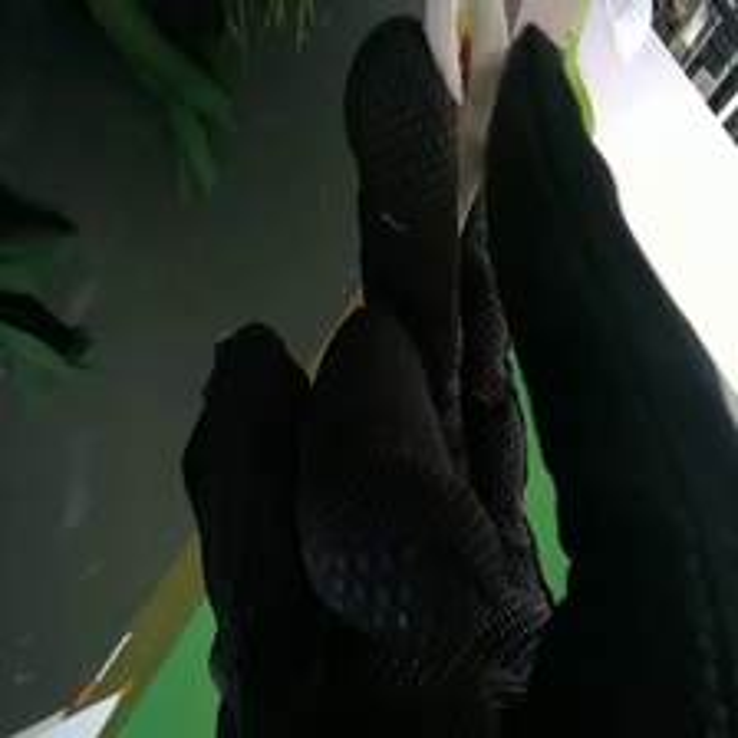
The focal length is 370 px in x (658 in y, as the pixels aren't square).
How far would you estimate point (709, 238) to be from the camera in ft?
7.57

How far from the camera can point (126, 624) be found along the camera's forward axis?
266 millimetres

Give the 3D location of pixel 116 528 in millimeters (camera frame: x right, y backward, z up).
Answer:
(-136, -196, -49)

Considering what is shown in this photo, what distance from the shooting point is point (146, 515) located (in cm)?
21.5

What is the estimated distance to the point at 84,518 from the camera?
0.557 ft

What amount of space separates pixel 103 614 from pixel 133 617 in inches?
1.89

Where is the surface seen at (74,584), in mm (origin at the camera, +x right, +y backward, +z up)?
(-152, -188, -63)

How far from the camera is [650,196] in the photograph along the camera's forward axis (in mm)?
2301

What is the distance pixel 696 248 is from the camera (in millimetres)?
2274

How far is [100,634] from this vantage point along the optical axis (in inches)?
9.42

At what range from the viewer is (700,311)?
217.3cm

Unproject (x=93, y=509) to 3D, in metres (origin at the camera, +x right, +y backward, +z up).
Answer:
(-0.129, -0.171, -0.037)

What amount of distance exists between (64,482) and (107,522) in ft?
0.14

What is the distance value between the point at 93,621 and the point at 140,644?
10.3 centimetres

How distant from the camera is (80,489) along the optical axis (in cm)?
15.7
